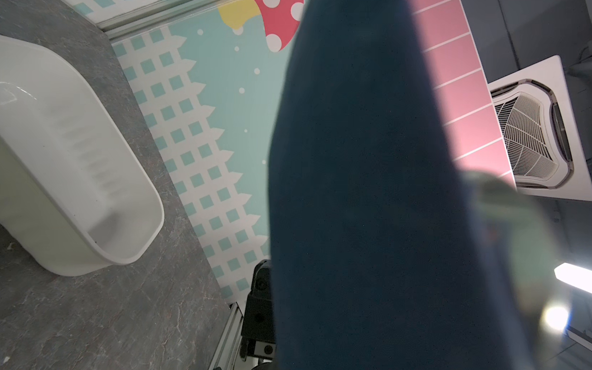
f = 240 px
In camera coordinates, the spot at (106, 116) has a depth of 36.9 centimetres.
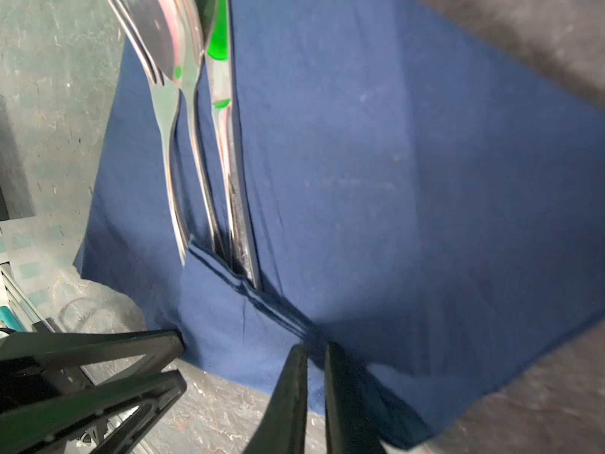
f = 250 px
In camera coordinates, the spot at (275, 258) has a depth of 9.9 centimetres.
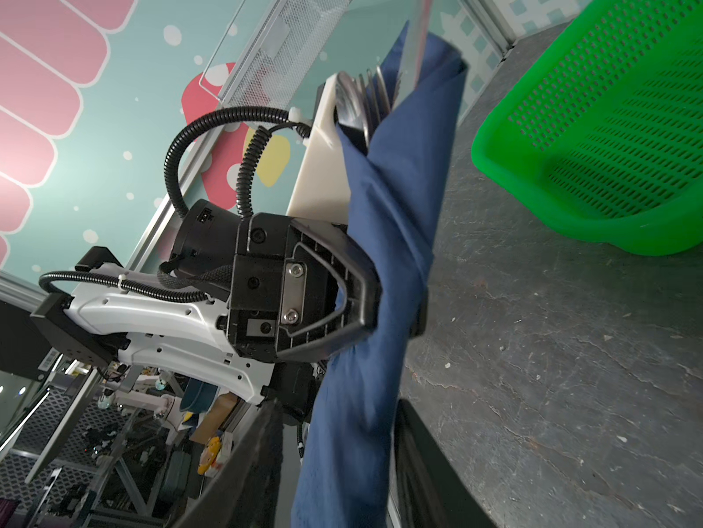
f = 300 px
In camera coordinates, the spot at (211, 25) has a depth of 52.7 centimetres.
